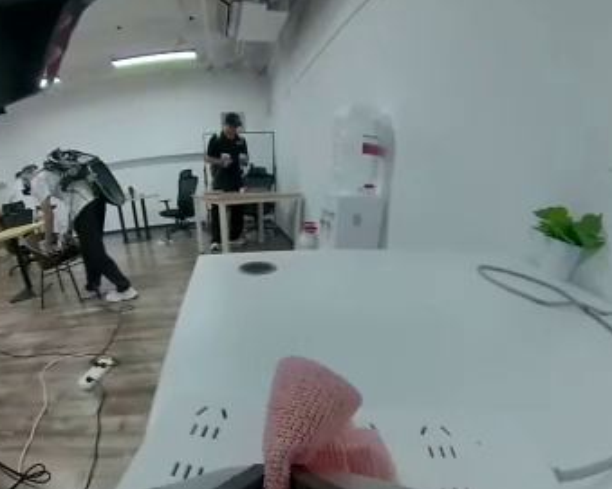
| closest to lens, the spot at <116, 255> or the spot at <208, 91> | The spot at <116, 255> |
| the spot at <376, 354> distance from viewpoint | 0.8 ft |
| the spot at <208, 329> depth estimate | 0.9 ft |
